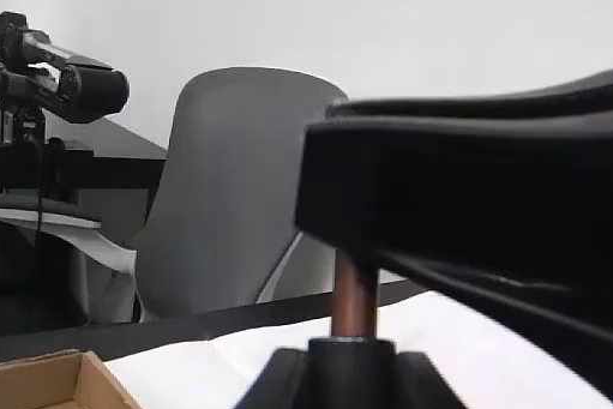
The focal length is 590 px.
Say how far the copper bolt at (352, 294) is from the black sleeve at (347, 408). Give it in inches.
0.9 in.
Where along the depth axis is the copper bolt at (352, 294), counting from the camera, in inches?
4.6 in.
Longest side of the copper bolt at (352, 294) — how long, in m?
0.014 m.
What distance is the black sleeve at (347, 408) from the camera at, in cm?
10.6 cm.
